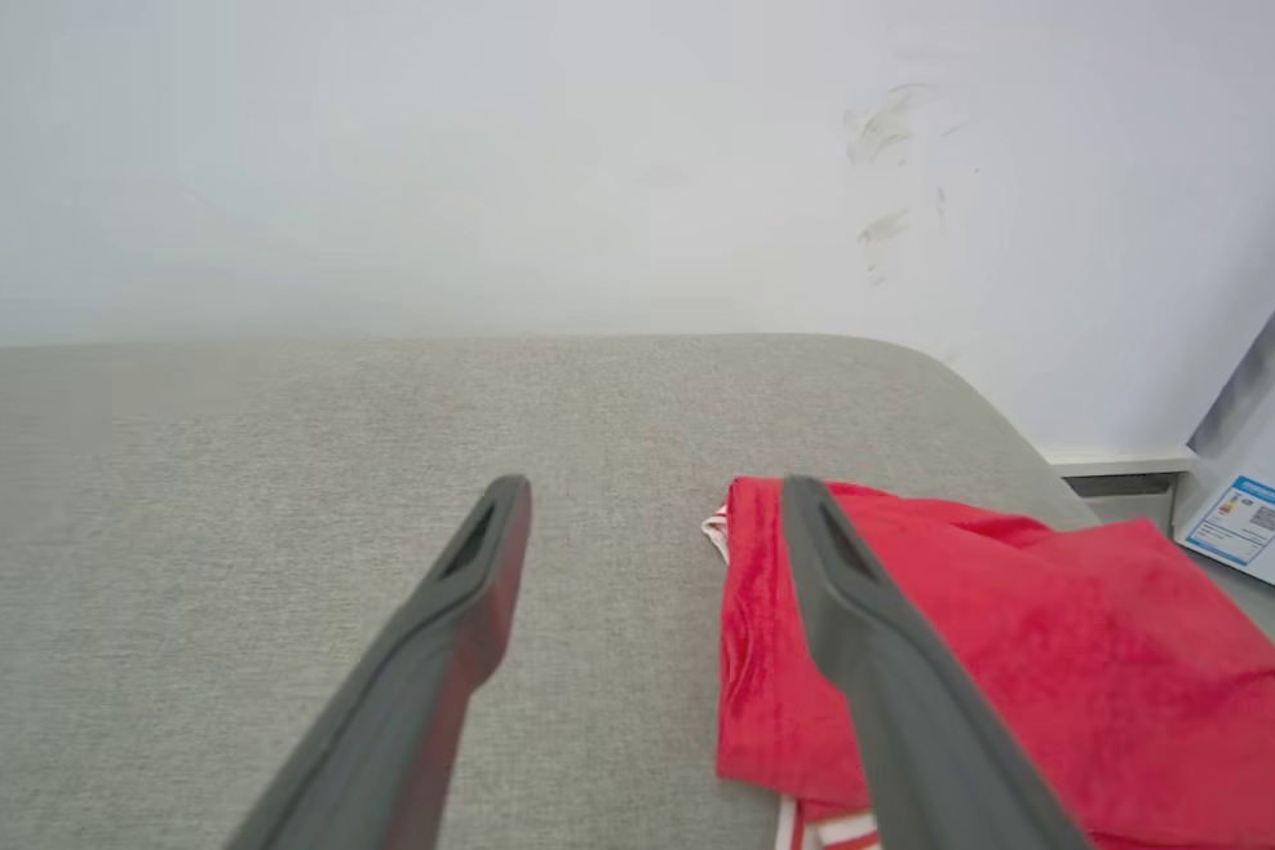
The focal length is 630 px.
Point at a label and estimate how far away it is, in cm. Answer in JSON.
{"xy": [1244, 517], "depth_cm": 73.2}
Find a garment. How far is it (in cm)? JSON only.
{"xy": [1052, 645], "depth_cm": 20.5}
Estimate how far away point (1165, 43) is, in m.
0.516
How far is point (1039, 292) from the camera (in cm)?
65.2
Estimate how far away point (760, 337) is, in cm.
46.3
